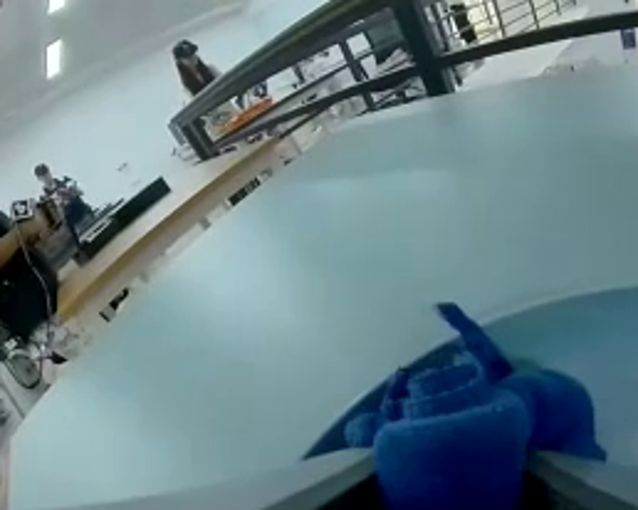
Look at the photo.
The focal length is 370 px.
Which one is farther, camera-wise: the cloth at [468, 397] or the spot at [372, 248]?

The spot at [372, 248].

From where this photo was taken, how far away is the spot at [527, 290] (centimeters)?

17.4 cm.

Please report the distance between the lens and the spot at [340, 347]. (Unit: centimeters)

22.6 cm.

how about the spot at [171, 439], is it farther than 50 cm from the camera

No.

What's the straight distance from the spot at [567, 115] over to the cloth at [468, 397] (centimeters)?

36.7 cm.

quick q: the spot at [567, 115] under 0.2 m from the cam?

No.

